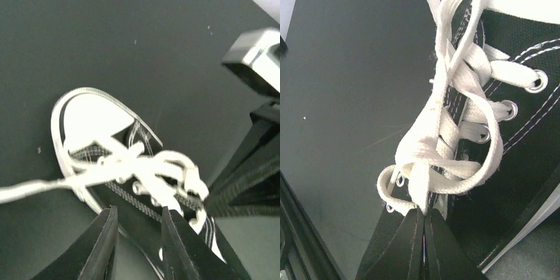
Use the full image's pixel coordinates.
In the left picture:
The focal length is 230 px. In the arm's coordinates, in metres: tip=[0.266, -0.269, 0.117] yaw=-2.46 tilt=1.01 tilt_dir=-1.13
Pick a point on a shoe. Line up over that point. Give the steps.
Shoe: pixel (94, 119)
Spot straight below the gripper: (92, 244)
Error right in the image: about -0.015 m
Error up in the image: about 0.092 m
Image right, in the arm's axes = (cos(yaw), sin(yaw)) = (cos(-2.46), sin(-2.46)) = (-0.777, -0.630)
Image up, in the arm's axes = (-sin(yaw), cos(yaw)) = (0.630, -0.777)
Move = error right * image right + error up * image up = -0.015 * (-0.777, -0.630) + 0.092 * (0.630, -0.777) = (0.070, -0.062) m
New position = tip + move = (0.266, -0.269) + (0.070, -0.062) = (0.336, -0.331) m
Length of the move = sqrt(0.070^2 + (-0.062)^2) = 0.094 m
Lined up already (within 0.02 m)? 0.094 >= 0.02, so no
